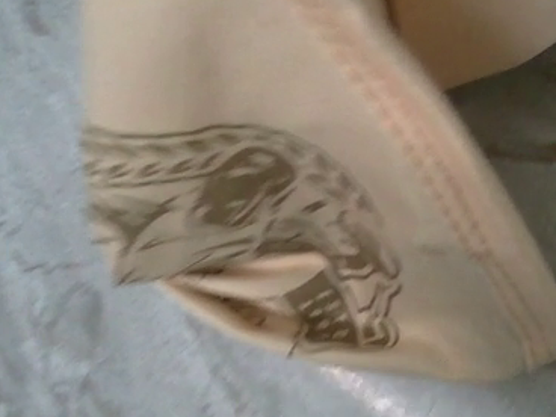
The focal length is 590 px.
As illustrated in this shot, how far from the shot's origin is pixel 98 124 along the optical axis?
0.313ft

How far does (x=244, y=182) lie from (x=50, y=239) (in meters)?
0.173

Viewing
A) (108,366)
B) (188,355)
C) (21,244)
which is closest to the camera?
(188,355)

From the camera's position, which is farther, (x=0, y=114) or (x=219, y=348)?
(x=0, y=114)

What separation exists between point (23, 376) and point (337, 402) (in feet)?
0.513

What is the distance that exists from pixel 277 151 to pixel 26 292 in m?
0.199

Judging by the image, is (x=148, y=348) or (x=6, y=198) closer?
(x=148, y=348)

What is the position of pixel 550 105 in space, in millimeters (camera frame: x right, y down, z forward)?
(65, -25, 134)

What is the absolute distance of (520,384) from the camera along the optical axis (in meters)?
0.131

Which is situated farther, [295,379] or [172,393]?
[172,393]

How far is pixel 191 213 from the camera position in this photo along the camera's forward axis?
0.365 ft

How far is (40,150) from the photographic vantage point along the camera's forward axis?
0.267m

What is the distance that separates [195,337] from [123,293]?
1.55 inches

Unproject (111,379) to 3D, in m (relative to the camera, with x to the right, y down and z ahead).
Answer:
(-0.061, 0.063, 0.223)

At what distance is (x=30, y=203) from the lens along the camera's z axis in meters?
0.267

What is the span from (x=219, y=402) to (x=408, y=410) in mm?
67

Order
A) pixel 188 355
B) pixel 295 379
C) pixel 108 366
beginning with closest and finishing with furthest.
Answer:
pixel 295 379, pixel 188 355, pixel 108 366

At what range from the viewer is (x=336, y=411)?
0.530 ft

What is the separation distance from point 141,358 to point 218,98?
146 millimetres

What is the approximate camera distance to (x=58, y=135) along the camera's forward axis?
259mm

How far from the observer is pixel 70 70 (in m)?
0.258

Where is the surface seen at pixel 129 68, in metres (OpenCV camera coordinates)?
(-0.021, -0.020, 0.087)

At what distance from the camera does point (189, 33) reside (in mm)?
83
